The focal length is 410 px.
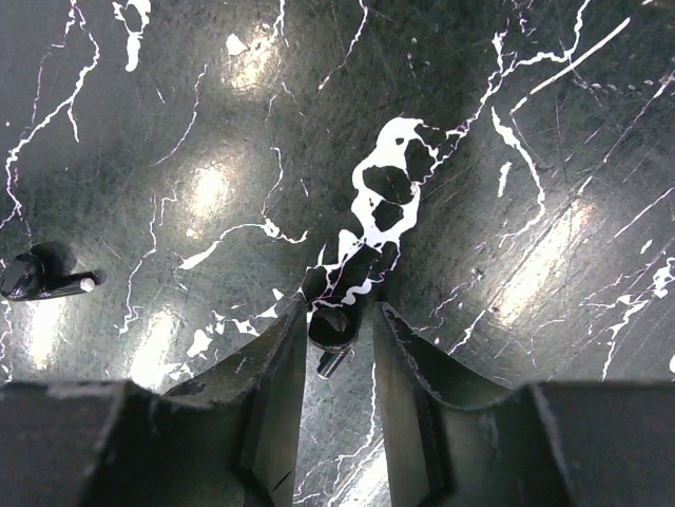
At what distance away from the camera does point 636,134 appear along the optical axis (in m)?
0.119

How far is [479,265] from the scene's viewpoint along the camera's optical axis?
0.141m

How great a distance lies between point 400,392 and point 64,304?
154 millimetres

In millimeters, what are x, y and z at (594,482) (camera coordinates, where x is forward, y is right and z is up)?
(29, 18, -16)

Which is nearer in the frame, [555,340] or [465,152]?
[465,152]

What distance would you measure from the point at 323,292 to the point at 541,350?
0.272 ft

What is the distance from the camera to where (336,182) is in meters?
0.135

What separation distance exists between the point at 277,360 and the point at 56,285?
0.118 meters

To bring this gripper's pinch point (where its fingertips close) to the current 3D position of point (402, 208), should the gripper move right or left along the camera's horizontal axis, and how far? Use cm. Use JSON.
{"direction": "right", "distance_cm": 2.2}

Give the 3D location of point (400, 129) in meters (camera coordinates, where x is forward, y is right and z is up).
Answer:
(0.126, 0.018, 0.039)

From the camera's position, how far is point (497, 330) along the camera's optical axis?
149 mm

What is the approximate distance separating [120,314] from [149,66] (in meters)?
0.096

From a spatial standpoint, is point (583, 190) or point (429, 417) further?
point (583, 190)

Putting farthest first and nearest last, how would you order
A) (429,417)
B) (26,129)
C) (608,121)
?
(26,129)
(608,121)
(429,417)

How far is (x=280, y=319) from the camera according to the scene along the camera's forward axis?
0.413 ft

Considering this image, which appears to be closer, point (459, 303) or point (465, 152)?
point (465, 152)

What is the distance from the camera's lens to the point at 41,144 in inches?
5.55

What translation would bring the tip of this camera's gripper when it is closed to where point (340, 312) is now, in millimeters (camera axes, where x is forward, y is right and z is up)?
(1, 1, 0)

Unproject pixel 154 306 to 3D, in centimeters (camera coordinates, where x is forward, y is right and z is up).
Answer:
(16.3, -7.4, -1.9)

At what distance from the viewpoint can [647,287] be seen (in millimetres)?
137

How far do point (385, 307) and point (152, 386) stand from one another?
113 millimetres

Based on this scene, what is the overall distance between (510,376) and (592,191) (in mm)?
73

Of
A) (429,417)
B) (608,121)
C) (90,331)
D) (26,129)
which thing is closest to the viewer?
(429,417)

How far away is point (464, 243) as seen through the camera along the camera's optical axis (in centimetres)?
13.8

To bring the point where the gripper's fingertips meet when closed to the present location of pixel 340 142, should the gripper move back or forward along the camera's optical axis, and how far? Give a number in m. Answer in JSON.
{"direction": "back", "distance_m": 0.020}

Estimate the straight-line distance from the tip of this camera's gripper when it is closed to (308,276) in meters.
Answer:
0.016

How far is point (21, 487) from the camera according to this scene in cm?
2.9
